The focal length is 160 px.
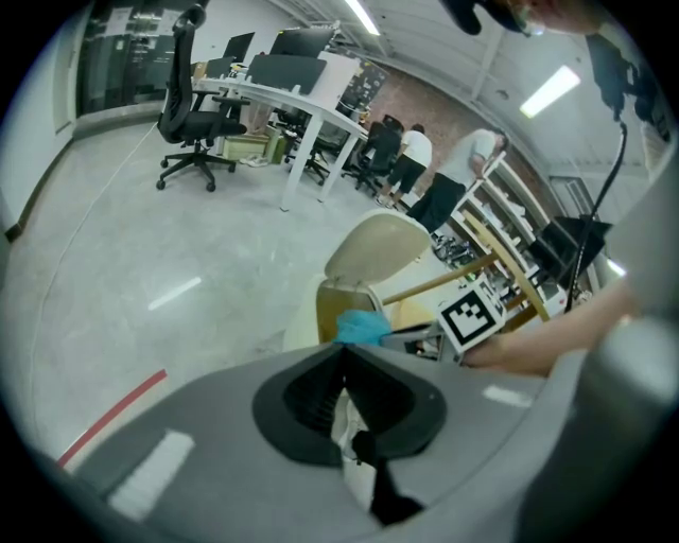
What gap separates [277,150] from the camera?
5.118 ft

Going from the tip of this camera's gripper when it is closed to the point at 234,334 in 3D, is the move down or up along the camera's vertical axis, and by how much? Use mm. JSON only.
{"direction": "down", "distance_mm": 225}

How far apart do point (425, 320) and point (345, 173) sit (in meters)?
2.58

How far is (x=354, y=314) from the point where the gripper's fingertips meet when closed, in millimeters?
216

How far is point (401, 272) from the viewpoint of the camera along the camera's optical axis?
142.4cm

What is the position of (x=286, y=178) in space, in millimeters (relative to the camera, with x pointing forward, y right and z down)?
(1532, -570, -899)

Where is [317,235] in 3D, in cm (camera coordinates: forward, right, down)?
(116.4, -17.1, -20.4)

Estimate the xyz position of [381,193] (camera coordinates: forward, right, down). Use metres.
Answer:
(2.322, 0.626, -1.084)

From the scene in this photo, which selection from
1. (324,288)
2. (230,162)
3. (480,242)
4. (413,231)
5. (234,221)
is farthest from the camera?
(480,242)

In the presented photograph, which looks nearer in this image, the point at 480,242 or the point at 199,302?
the point at 199,302

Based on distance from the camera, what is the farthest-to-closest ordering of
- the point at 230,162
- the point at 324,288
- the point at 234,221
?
the point at 230,162 > the point at 234,221 > the point at 324,288

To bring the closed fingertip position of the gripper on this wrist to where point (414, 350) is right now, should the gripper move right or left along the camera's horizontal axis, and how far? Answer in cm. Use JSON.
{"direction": "right", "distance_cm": 10.4}

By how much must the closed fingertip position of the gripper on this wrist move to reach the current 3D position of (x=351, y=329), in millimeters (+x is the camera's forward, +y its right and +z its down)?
(180, 13, 72)

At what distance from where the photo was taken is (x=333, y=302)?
0.40 meters

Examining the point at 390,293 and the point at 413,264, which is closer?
the point at 390,293

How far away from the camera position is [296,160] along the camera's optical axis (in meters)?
0.90

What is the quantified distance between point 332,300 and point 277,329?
0.38 meters

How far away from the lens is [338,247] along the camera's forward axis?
0.998ft

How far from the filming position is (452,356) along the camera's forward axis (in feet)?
0.53

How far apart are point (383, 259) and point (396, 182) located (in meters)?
2.15

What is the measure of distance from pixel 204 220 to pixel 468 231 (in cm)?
351.2

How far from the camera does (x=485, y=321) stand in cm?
14.1

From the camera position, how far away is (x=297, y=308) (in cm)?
73.5

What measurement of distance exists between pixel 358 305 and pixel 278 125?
475.3 cm

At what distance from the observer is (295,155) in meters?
2.13

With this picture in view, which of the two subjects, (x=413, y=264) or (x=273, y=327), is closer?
(x=273, y=327)

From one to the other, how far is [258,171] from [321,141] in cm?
73.3
